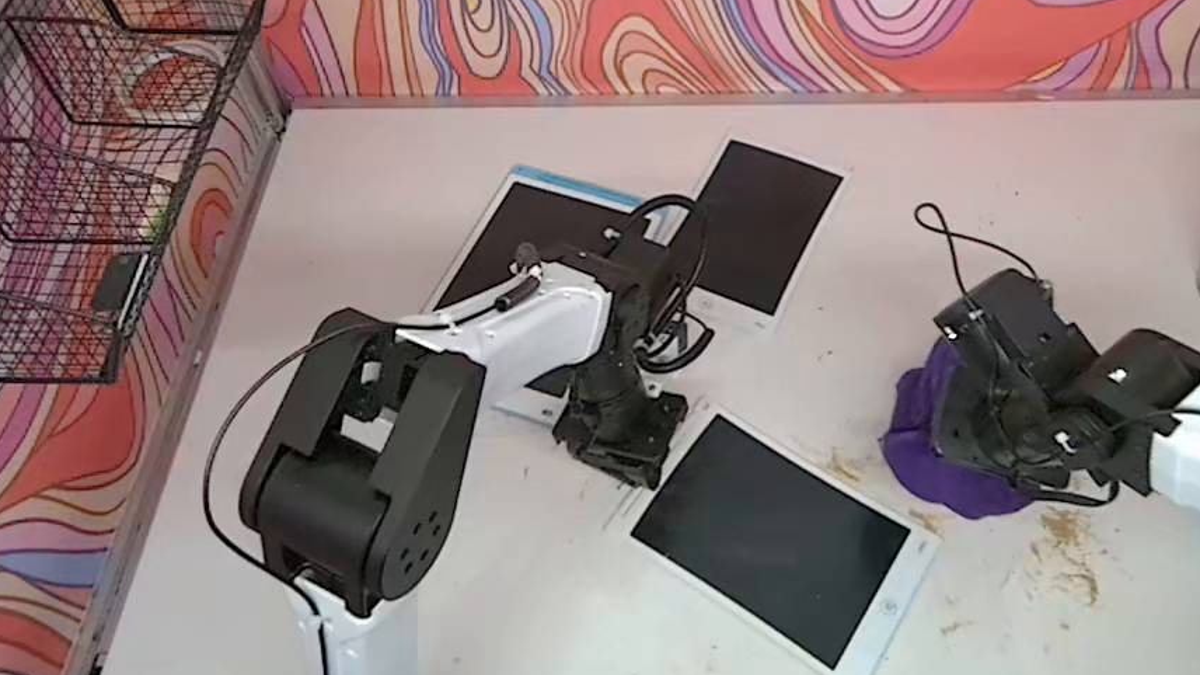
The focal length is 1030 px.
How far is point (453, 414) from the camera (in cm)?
51.5
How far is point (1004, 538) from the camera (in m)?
0.896
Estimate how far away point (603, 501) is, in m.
0.914
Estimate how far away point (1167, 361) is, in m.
0.583
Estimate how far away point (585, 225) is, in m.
1.114
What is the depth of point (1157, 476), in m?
0.563
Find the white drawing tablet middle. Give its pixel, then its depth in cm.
(759, 211), 113.4 cm
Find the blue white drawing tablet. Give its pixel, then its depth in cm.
(562, 215), 112.7 cm
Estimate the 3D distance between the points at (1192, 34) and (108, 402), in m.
1.203
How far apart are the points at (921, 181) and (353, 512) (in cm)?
78.2
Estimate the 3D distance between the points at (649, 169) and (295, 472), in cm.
66.9
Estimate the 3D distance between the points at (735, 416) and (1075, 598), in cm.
33.0
